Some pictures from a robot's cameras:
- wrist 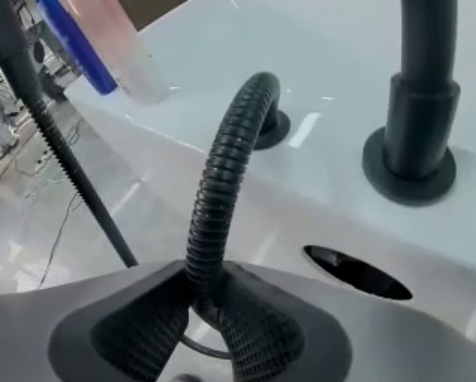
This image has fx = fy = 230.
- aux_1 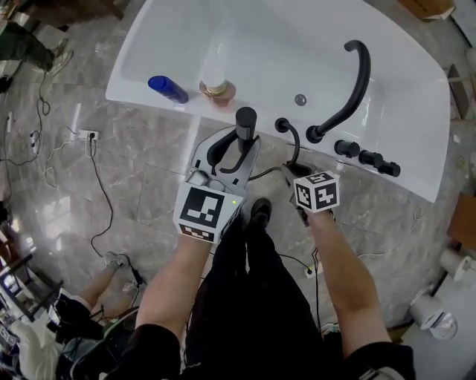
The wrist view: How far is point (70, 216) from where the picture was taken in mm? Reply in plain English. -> Seen from the camera, point (70, 216) lies at a depth of 1051 millimeters.
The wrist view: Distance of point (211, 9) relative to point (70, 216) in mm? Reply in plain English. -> Point (211, 9) lies at a distance from point (70, 216) of about 1216 millimeters.
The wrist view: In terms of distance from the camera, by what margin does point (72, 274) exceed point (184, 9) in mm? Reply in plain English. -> How much farther point (72, 274) is than point (184, 9) from the camera: 248 millimeters.
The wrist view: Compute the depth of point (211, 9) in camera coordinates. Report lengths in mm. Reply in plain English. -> The z-distance from the camera to point (211, 9) is 650 millimeters.
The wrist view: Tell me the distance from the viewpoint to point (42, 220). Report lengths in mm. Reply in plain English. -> Point (42, 220) has a depth from the camera of 1108 millimeters.
